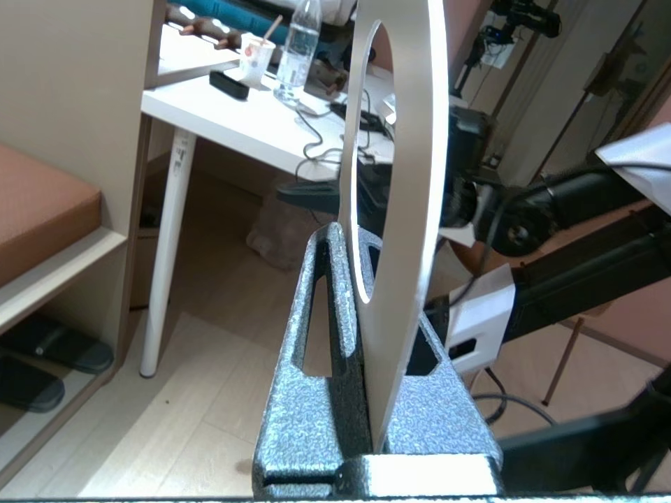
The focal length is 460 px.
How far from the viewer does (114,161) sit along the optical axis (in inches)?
31.41

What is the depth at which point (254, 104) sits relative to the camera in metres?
0.860

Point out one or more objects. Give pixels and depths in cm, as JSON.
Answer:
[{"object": "white desk", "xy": [249, 122], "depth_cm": 76.9}]

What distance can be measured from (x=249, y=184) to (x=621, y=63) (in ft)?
6.595

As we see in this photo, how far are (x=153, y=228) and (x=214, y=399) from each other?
0.474m

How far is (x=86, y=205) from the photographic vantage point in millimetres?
799

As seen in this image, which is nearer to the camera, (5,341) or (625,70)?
(5,341)

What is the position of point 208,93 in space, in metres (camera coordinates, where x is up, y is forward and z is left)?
(0.290, 0.819, 0.237)

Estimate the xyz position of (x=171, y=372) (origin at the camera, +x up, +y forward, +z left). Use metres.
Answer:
(-0.318, 1.155, 0.436)

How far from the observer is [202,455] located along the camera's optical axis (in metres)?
1.012

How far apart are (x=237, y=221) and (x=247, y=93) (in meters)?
1.013

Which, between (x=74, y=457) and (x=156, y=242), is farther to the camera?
(x=156, y=242)

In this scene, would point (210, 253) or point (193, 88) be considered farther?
point (210, 253)

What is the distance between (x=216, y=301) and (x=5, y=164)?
75.5 centimetres

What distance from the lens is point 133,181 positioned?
0.811 m

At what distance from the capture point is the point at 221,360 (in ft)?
4.110

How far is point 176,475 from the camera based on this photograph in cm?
95.4

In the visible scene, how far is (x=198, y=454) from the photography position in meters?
1.011
